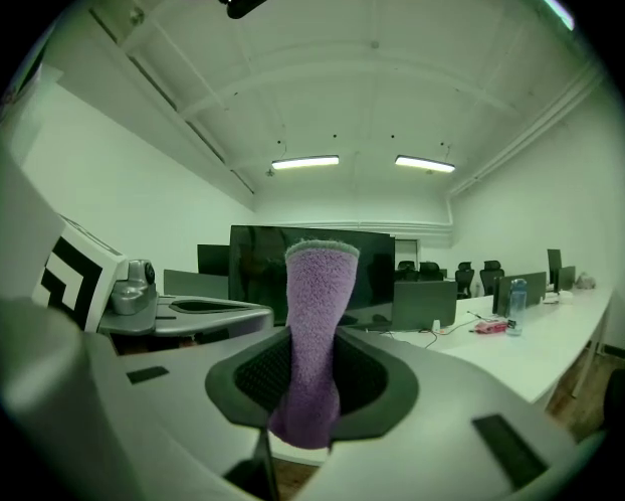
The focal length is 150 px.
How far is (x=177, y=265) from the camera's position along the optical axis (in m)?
1.807

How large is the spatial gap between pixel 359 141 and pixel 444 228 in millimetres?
2849

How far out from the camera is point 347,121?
2075 mm

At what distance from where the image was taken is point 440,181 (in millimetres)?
2944

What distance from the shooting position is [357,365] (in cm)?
6.6

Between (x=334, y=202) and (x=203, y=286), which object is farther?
(x=334, y=202)

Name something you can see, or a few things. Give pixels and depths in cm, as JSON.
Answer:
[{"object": "purple cloth", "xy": [315, 337], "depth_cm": 8.6}]

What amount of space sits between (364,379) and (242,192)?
4280 mm

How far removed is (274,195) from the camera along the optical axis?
4003 millimetres

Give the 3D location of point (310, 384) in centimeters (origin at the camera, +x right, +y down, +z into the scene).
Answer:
(-0.1, 8.8, 8.0)

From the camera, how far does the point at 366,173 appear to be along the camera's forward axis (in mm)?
3290

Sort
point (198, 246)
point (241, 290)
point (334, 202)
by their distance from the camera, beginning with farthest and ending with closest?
1. point (334, 202)
2. point (198, 246)
3. point (241, 290)

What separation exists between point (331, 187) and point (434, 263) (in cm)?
285.9

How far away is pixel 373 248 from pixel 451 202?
417.5cm

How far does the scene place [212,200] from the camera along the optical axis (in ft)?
8.461

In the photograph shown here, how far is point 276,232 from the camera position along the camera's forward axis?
0.502 meters

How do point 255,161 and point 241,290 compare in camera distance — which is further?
point 255,161

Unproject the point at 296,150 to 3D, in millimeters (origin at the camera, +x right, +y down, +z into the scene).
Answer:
(-325, -2078, 2808)
